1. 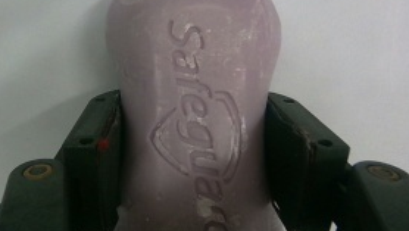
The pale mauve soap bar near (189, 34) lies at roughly 80 millimeters from the camera.
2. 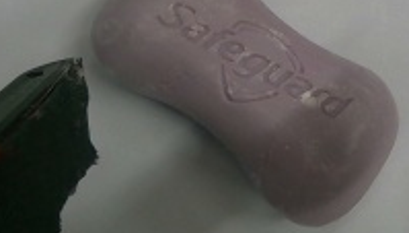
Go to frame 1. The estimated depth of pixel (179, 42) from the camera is 80 millimeters.
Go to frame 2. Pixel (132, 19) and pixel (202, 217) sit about 64 millimeters from each other.
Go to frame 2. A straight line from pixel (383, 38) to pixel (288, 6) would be 37 millimeters long.
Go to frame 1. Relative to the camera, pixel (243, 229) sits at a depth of 82 millimeters.
